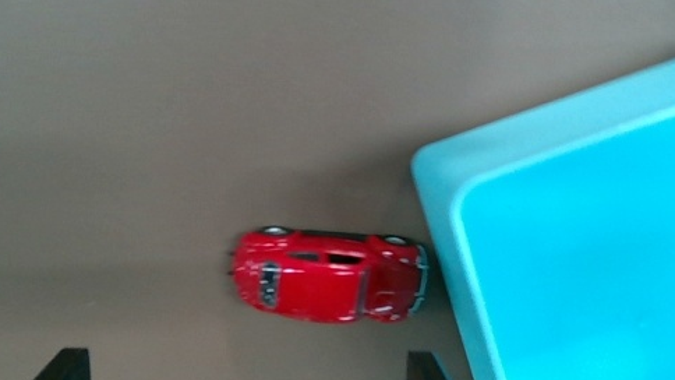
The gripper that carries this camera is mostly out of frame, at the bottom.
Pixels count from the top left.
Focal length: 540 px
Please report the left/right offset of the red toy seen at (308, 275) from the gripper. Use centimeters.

Roughly 2.2 centimeters right.

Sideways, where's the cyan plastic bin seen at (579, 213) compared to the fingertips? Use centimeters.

From here, 18.4 centimeters right.

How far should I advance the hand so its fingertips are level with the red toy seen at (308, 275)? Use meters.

About 0.124 meters.

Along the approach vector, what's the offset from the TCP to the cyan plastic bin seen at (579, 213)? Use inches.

6.1 inches forward.

